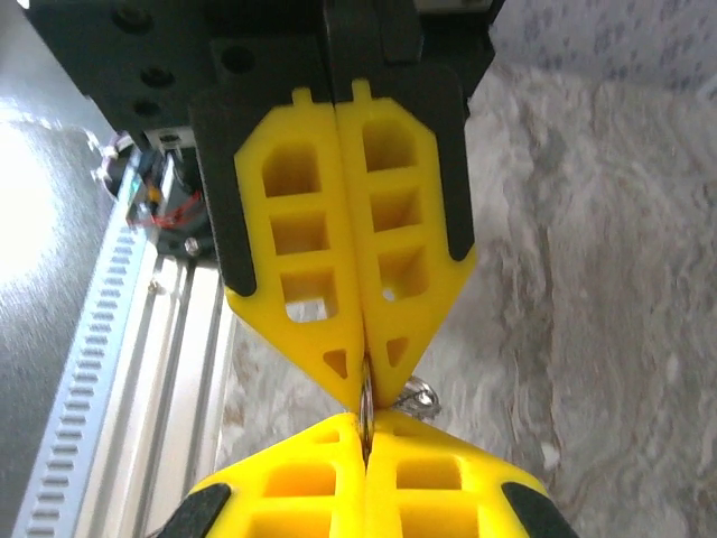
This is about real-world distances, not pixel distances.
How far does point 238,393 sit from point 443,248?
326 mm

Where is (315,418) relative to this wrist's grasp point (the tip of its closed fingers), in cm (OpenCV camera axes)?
(-3.9, 9.2, 27.9)

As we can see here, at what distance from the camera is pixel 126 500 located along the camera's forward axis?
1.063ft

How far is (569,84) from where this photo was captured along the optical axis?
2.075 ft

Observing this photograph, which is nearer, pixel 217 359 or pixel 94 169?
pixel 217 359

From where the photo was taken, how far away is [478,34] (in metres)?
0.12

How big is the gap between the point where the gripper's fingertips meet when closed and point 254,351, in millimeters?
312

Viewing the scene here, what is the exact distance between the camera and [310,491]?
73mm

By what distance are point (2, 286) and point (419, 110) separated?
43.7 centimetres

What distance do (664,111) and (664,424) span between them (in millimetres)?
472

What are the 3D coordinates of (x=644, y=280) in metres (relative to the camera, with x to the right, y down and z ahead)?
(0.326, 0.013, 0.497)

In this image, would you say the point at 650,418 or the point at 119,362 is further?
the point at 650,418

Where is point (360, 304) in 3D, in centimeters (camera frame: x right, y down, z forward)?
(0.0, 0.7, 8.6)

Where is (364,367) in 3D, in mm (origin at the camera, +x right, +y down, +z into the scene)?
(1, 19, 87)

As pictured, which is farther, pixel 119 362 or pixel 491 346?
pixel 491 346

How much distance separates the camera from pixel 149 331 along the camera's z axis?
381mm

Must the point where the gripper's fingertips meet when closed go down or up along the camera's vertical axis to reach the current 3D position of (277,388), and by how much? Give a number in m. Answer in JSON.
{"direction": "down", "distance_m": 0.067}

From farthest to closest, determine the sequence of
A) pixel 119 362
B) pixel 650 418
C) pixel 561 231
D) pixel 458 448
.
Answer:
pixel 561 231 → pixel 650 418 → pixel 119 362 → pixel 458 448

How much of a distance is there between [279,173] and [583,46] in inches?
29.73

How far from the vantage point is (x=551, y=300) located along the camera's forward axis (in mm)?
464

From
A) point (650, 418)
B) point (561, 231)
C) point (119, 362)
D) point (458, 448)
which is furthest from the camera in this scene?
point (561, 231)

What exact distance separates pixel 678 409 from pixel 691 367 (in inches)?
2.18

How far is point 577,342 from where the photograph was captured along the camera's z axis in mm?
447

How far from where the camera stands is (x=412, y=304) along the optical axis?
0.09m

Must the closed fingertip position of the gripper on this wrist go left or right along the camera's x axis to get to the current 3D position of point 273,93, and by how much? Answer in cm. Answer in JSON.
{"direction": "left", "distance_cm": 1.7}

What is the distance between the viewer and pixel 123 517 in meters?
0.32

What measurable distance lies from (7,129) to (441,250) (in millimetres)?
535
